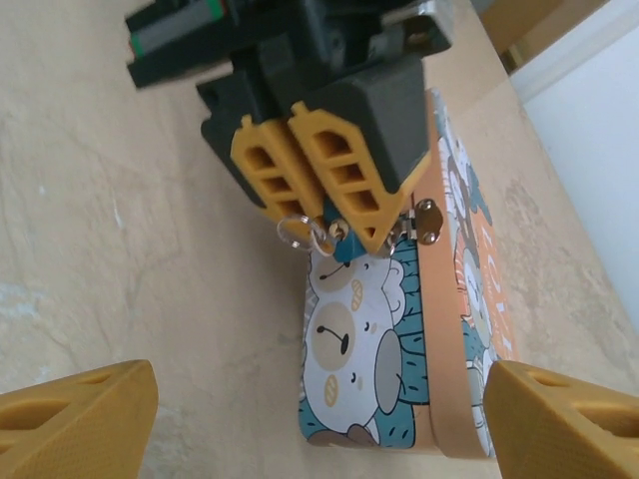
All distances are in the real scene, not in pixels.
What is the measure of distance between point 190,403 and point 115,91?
18.3 cm

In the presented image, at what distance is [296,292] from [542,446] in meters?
0.183

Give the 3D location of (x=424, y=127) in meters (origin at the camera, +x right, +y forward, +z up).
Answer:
(0.034, 0.129, 0.037)

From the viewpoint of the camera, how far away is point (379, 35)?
11.7cm

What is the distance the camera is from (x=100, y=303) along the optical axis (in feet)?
0.600

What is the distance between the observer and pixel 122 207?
8.14 inches

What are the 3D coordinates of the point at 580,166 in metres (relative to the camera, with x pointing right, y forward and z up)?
(0.433, 0.644, 0.120)

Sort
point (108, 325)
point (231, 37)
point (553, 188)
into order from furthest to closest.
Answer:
point (553, 188), point (108, 325), point (231, 37)

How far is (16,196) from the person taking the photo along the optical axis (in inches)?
7.13

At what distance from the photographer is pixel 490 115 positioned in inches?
21.09

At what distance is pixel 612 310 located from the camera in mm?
503

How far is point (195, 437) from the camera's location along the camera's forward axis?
0.598 feet

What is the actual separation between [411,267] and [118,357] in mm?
139

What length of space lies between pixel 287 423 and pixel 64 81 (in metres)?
0.226

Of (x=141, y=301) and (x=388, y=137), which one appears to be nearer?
(x=388, y=137)

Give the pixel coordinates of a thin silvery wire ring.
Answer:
(297, 230)

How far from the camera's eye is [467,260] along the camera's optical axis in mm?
170

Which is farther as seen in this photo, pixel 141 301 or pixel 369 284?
pixel 141 301
